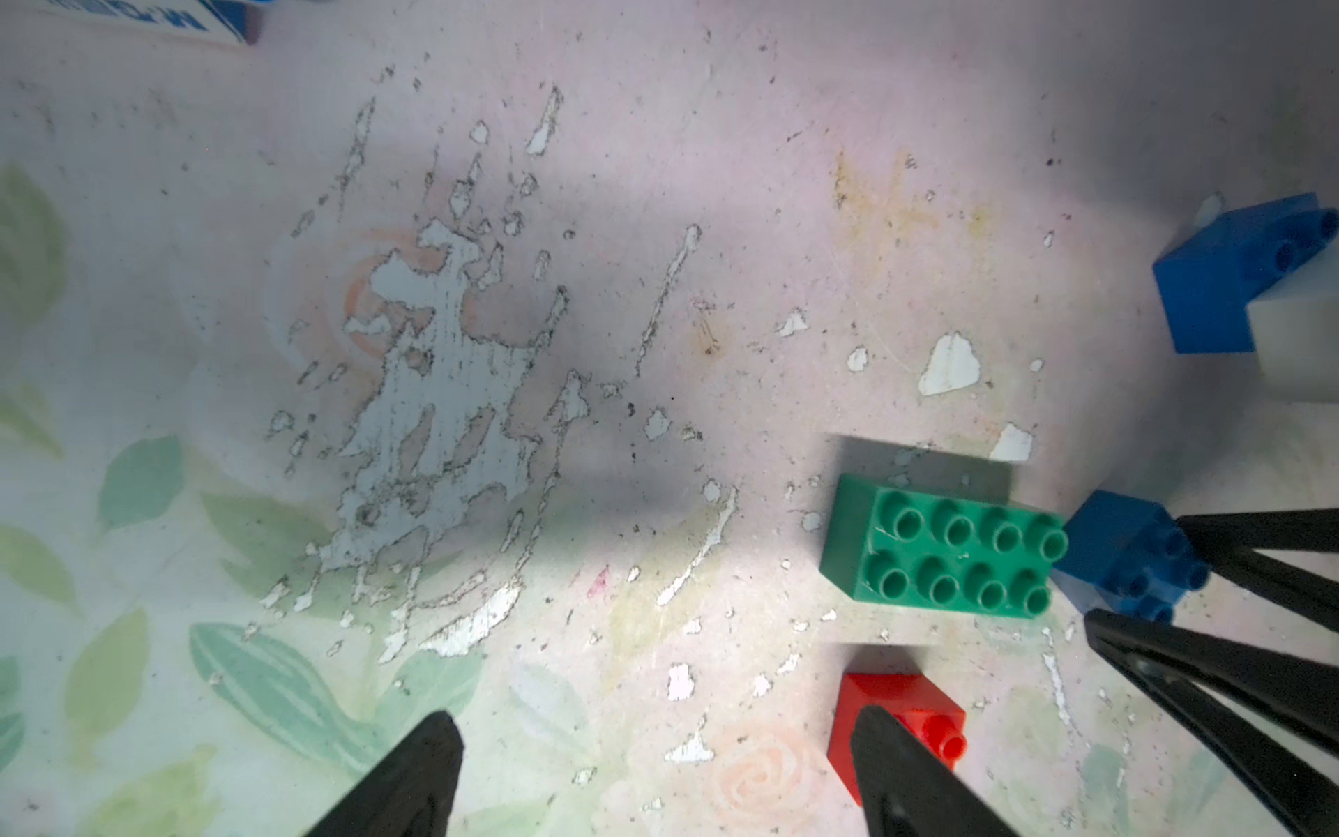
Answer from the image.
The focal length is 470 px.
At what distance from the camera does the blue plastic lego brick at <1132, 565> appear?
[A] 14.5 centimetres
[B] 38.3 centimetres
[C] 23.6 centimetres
[A]
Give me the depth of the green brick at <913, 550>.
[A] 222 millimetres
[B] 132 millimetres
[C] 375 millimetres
[B]
